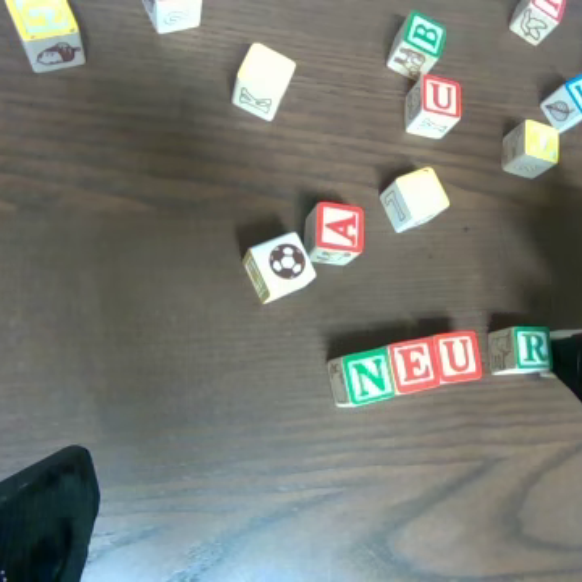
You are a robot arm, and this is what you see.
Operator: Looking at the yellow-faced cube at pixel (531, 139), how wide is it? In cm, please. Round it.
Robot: 4cm
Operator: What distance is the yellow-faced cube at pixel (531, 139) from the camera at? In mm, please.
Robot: 386mm
